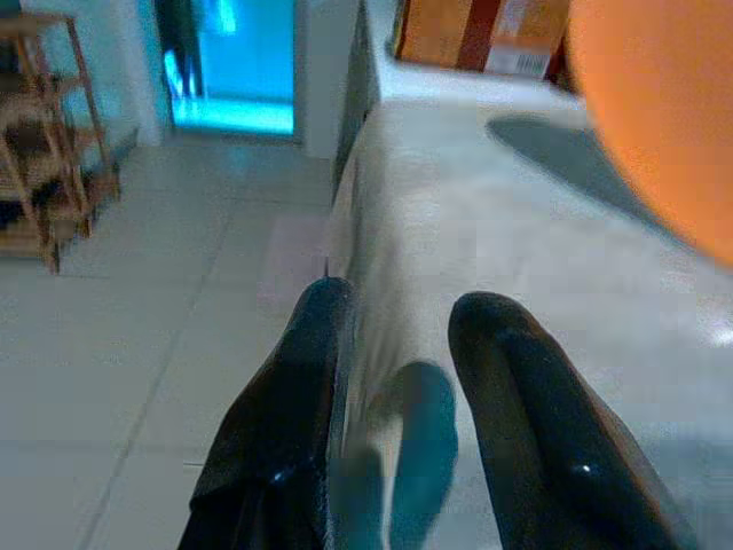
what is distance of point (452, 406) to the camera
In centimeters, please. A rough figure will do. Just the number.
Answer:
13
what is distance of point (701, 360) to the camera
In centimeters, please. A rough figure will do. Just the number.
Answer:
15
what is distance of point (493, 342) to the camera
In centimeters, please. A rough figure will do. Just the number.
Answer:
8
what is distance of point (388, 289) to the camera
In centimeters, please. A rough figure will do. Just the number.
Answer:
19
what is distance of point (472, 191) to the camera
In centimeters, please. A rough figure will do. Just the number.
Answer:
24
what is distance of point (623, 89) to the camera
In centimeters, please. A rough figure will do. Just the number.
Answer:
23
